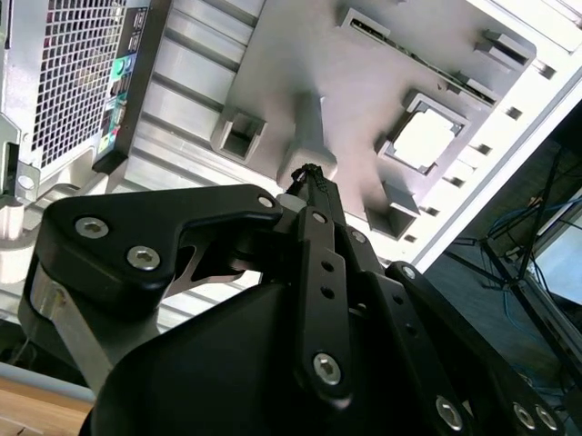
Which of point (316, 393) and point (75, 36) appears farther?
point (75, 36)

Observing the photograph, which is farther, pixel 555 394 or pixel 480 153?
pixel 555 394

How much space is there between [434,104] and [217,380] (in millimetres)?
306

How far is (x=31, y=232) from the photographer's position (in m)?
0.23

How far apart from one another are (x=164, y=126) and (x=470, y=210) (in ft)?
1.07

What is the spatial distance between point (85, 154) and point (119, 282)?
0.869ft

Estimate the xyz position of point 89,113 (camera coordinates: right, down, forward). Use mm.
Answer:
(-146, -75, 260)

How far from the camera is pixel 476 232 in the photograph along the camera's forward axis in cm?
139.8

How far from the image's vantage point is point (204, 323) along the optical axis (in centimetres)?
7.2

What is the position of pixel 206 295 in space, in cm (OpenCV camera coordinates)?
(-10.7, 10.4, 46.3)

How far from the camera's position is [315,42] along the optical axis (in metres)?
0.30

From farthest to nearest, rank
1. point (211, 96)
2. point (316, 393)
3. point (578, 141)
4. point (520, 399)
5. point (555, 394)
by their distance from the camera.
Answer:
point (555, 394), point (578, 141), point (211, 96), point (520, 399), point (316, 393)

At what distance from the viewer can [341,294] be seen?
0.292 ft

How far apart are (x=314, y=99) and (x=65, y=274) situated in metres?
0.27

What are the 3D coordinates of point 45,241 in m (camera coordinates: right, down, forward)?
(-0.051, 0.005, 0.075)

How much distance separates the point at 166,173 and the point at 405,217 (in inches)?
9.62

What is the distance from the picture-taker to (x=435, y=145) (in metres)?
0.32

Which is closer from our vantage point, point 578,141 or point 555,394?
point 578,141

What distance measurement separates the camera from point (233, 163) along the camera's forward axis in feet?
1.20

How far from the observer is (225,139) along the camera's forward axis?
1.000 ft

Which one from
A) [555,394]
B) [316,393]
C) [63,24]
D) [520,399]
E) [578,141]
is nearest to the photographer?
[316,393]

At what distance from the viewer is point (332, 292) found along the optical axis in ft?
0.29

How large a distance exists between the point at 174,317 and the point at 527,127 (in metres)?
0.46
